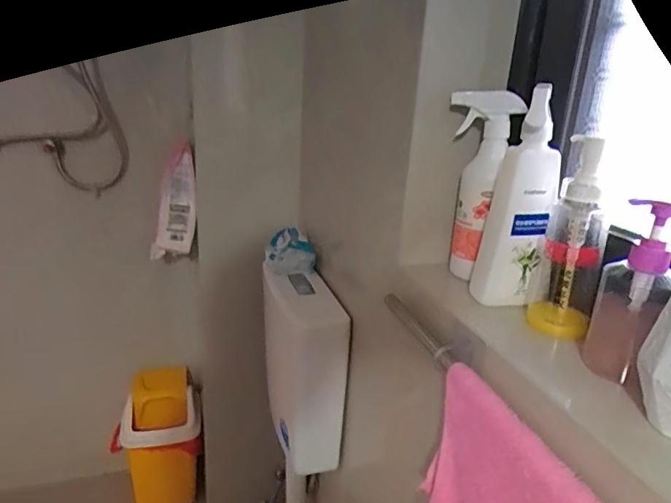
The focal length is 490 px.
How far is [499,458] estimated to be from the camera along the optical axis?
0.434 m

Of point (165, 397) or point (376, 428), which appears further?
point (165, 397)

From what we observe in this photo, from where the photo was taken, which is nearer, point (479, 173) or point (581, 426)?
point (581, 426)

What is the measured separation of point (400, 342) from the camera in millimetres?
890

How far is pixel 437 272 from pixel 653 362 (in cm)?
34.4

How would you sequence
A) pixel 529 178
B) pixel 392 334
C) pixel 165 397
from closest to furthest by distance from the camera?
1. pixel 529 178
2. pixel 392 334
3. pixel 165 397

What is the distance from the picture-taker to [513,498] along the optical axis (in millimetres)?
414

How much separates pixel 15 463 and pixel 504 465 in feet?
5.585

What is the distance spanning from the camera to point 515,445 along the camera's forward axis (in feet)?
1.364

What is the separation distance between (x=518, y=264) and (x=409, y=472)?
649 mm

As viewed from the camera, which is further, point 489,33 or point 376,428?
point 376,428

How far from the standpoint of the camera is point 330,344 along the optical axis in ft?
2.958

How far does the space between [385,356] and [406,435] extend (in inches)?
8.11

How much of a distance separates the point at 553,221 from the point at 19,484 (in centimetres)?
179.6

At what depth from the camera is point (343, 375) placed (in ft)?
3.142

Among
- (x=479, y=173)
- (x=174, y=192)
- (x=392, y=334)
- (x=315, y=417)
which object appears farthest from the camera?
(x=174, y=192)

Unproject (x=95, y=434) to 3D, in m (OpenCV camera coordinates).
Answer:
(-0.797, 0.608, 1.631)

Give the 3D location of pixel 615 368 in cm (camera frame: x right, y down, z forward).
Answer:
(25.6, 10.7, 45.0)

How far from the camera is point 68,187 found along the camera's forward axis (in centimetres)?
134.5

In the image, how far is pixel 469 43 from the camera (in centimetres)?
64.8

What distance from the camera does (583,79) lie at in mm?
573

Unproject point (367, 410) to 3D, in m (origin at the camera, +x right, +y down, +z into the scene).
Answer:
(0.066, 0.322, 0.999)

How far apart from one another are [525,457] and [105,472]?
1593 mm
